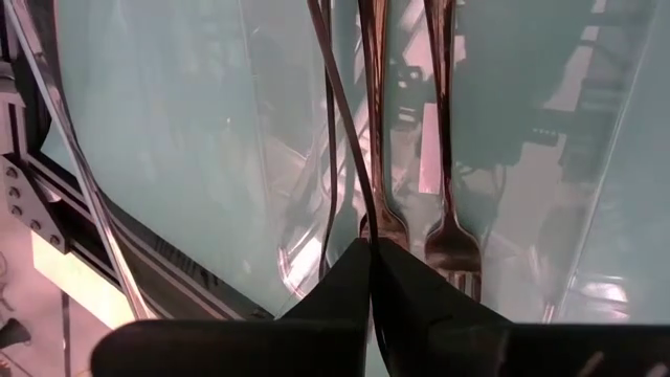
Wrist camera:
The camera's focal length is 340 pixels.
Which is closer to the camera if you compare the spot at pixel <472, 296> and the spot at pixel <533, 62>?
spot at pixel <533, 62>
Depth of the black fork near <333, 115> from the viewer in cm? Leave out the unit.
15.3
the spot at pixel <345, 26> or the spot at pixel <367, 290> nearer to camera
spot at pixel <367, 290>
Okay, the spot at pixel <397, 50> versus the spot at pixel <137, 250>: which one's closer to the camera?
spot at pixel <397, 50>
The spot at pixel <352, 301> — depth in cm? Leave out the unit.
6.5
